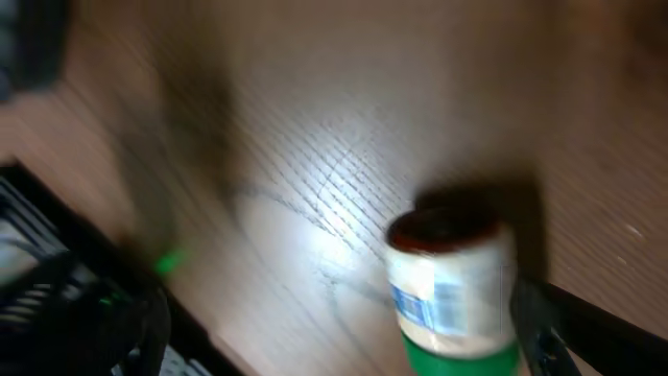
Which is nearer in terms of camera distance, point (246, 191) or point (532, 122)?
point (532, 122)

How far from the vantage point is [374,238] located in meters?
0.241

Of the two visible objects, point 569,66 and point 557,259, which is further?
point 557,259

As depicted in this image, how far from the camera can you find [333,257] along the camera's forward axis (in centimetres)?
25.9

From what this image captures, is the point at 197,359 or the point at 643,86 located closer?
the point at 643,86

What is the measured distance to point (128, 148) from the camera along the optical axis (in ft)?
0.993

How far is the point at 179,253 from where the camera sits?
0.322 m

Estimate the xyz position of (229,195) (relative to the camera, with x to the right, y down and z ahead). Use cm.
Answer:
(-8.3, 0.8, 27.8)

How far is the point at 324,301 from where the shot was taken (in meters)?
0.276

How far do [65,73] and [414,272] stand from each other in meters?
0.345

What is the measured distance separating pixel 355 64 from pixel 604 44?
0.127 m

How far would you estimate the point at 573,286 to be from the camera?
0.203 meters

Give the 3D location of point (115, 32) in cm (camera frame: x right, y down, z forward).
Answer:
(-17.3, -12.3, 26.8)

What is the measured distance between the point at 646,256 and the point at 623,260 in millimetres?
10

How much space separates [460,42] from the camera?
0.185m

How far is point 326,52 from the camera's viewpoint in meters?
0.213

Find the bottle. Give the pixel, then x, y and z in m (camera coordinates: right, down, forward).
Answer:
(449, 292), at (0.056, 0.050, 0.159)

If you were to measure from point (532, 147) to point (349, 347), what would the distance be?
0.676 ft
